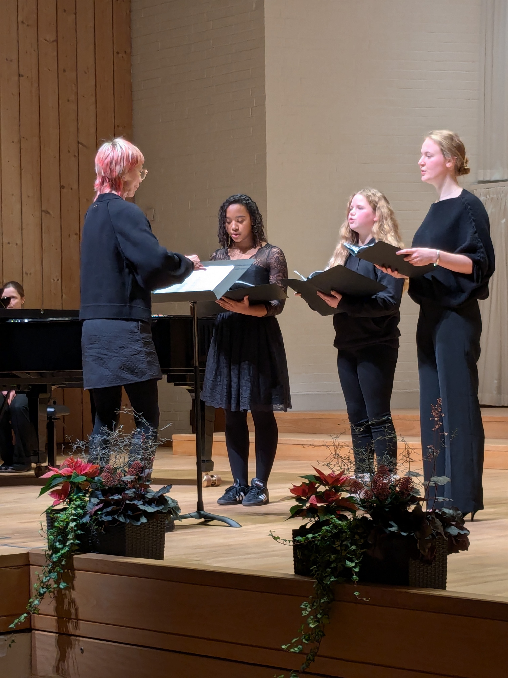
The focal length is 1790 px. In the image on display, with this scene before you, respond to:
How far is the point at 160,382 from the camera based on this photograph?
16189 millimetres

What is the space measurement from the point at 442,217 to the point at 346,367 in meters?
1.17

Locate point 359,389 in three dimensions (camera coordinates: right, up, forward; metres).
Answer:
(0.47, -0.23, 8.06)

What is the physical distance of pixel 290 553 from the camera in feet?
19.8

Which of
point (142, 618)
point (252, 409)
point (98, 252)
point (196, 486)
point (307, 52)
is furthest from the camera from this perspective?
point (307, 52)

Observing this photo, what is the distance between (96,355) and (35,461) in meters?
4.56

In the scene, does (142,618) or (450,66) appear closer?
(142,618)

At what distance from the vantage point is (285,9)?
48.2ft

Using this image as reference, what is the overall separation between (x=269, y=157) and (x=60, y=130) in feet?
6.62

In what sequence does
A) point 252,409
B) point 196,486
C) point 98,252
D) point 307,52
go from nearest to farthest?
point 98,252 → point 252,409 → point 196,486 → point 307,52

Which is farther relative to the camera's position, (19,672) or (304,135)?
(304,135)

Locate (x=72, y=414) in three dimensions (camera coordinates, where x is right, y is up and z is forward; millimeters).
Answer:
(-1564, -648, 15471)

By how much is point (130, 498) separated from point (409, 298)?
1001 centimetres

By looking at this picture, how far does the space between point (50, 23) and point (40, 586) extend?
10.5 meters

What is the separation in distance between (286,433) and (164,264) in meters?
7.43

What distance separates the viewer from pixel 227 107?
15.2 metres

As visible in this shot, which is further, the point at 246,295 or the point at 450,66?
the point at 450,66

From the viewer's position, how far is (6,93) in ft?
49.0

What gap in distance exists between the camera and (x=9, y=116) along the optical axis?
1498 centimetres

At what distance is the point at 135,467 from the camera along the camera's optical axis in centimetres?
570

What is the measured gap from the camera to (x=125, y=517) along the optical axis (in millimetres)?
5587

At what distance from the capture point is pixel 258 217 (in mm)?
8318

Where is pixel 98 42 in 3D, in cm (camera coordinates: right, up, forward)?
(-140, 265, 1603)
